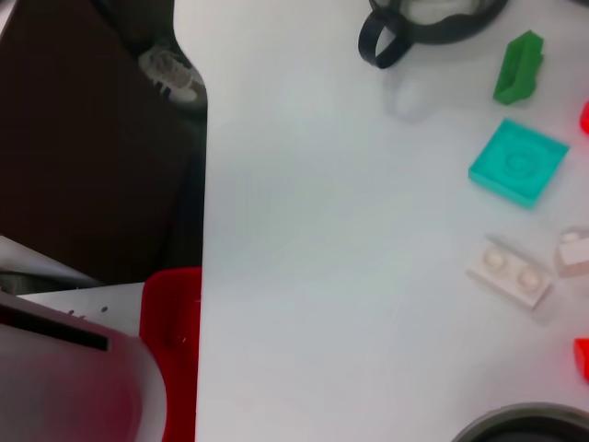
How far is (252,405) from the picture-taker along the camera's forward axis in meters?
0.256

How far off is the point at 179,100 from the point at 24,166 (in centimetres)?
48.0

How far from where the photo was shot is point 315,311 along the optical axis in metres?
0.265

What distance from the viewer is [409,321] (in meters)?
0.254

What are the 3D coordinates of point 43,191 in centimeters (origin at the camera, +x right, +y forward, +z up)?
(-35.4, 77.5, 4.5)

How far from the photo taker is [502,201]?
26.4cm

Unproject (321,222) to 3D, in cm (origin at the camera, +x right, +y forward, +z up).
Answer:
(1.1, 28.1, 0.1)

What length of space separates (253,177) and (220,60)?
0.083 m

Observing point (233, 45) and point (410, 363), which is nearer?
point (410, 363)

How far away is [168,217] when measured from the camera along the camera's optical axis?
1099mm

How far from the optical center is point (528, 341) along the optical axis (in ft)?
0.787

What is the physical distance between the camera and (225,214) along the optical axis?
0.969ft

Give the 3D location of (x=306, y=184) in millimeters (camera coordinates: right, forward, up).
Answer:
(4, 291, 20)

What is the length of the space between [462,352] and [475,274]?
0.035 metres

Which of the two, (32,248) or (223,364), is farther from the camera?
(32,248)

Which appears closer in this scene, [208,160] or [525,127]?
[525,127]

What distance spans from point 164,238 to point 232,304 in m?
0.843

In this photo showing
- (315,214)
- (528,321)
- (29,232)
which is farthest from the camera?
(29,232)

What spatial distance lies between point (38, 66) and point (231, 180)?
1.903 feet

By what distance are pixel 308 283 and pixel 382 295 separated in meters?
0.036

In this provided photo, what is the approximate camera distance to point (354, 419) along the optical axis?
24.4 cm

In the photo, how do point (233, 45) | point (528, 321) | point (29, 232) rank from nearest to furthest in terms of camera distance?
1. point (528, 321)
2. point (233, 45)
3. point (29, 232)

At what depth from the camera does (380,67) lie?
0.295 metres
